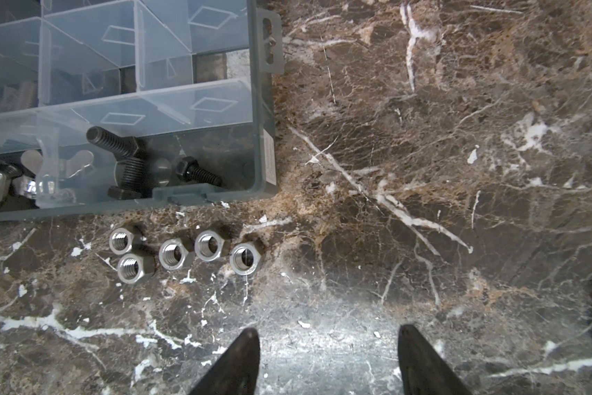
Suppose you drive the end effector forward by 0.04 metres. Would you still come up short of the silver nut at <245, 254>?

yes

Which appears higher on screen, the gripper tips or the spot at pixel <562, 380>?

The gripper tips

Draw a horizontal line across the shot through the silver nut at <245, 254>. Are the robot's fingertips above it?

No

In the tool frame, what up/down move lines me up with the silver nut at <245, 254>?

Down: 0.034 metres

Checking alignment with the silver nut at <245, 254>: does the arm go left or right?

Left!

